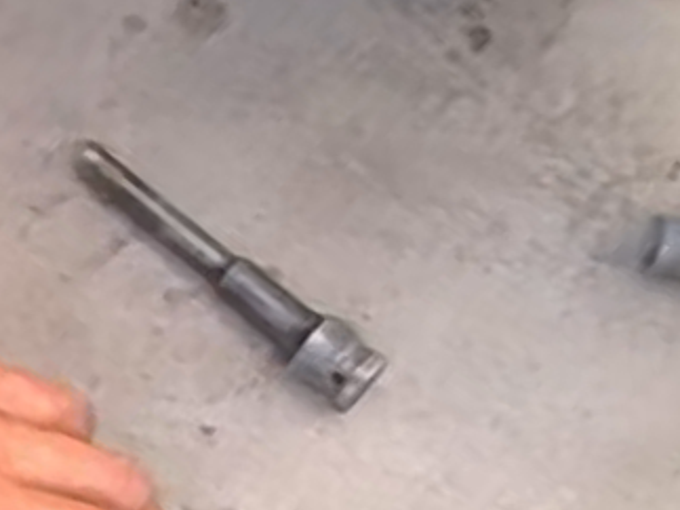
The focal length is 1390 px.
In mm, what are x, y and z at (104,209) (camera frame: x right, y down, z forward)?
(-79, -15, 463)

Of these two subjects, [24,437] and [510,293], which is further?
[510,293]

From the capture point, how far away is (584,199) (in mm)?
485

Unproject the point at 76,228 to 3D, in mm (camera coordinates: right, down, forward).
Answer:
(-88, -9, 460)

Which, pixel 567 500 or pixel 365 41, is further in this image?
pixel 365 41

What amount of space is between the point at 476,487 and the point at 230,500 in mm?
79

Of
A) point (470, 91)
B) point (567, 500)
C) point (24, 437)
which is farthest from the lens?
point (470, 91)

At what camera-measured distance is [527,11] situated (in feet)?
1.652

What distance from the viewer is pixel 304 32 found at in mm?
494

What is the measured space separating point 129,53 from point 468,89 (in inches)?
4.68

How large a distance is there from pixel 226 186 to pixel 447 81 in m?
0.087

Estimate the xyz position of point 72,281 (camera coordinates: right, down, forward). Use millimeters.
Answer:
(-88, 9, 453)

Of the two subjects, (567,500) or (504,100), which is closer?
(567,500)

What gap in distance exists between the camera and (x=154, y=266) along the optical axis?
0.458m

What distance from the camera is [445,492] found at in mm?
446

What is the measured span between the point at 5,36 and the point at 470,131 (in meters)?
0.165

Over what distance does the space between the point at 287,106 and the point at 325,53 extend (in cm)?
2.4

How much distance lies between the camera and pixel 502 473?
1.477ft

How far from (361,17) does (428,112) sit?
43mm

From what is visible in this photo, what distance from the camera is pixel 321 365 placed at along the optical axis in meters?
0.434

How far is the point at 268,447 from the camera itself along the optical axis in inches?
17.37

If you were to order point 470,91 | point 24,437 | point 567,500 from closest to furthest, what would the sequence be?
1. point 24,437
2. point 567,500
3. point 470,91

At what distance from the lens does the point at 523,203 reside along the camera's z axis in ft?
1.576
